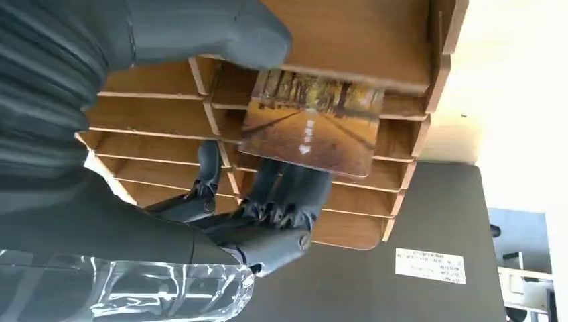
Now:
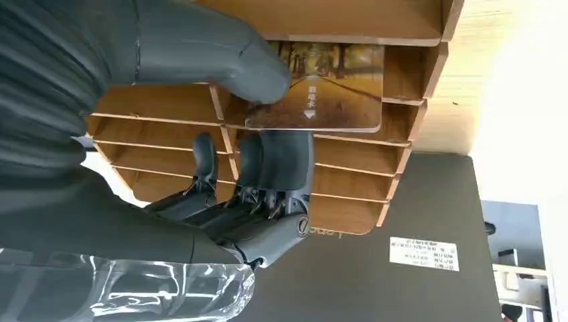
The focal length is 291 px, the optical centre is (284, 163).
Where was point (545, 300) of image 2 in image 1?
[551, 304]
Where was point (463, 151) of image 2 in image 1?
[470, 161]
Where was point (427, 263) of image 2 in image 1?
[433, 275]
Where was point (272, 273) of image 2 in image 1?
[277, 283]
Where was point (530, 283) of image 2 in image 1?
[535, 286]
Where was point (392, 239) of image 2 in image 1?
[398, 250]
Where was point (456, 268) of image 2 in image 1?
[463, 281]
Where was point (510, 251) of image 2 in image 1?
[516, 254]
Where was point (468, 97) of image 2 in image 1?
[476, 109]
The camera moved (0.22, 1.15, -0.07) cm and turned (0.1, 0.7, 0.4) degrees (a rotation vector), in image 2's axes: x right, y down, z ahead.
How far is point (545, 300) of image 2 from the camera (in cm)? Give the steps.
Same point in image 1: (551, 304)
Lens distortion: small
Without the rotation = (551, 304) rotated by (-0.1, -0.7, -0.4) degrees = (546, 301)
Shift in x = 546 - 545 = 1 px, too small to triangulate
Estimated depth: about 246.3 cm
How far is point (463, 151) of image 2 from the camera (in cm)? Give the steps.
Same point in image 1: (470, 161)
Lens distortion: small
Without the rotation = (470, 161) rotated by (-0.1, -0.7, -0.4) degrees = (465, 160)
Shift in y = 160 - 151 = 9 px, too small to triangulate
Estimated depth: about 37.5 cm
